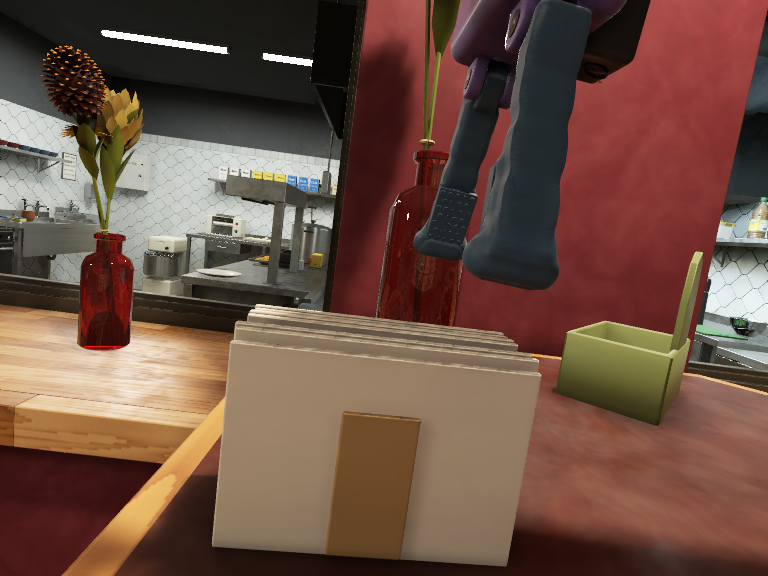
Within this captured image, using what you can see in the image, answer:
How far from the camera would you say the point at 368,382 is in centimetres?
16.8

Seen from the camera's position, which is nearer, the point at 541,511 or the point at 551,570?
the point at 551,570

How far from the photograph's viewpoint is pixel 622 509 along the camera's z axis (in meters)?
0.24

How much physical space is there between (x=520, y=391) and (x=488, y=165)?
438 millimetres

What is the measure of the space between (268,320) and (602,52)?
176mm

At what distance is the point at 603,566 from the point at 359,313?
41.7 centimetres

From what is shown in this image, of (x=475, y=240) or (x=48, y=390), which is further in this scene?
(x=48, y=390)

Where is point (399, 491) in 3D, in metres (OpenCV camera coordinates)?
(0.006, 0.079, 0.173)

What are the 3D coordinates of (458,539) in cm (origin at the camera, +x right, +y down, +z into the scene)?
(3.0, 10.0, 17.9)

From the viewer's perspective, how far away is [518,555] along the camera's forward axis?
0.19 m

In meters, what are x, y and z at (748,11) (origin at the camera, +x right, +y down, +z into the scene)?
(0.438, -0.332, 0.540)

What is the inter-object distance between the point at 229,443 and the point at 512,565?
12.5 centimetres

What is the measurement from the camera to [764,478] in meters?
0.30

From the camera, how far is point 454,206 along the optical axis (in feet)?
0.81

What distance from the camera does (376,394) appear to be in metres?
0.17

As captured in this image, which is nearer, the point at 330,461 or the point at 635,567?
the point at 330,461

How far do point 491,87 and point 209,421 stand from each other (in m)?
0.25

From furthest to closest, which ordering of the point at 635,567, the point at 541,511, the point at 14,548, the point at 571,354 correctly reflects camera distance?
the point at 14,548, the point at 571,354, the point at 541,511, the point at 635,567

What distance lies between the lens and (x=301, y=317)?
19.4 cm

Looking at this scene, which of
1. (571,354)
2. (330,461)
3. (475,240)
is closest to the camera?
(475,240)

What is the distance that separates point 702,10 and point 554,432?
55.1cm

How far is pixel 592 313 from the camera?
585 mm

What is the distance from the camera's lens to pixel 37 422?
58.0 centimetres
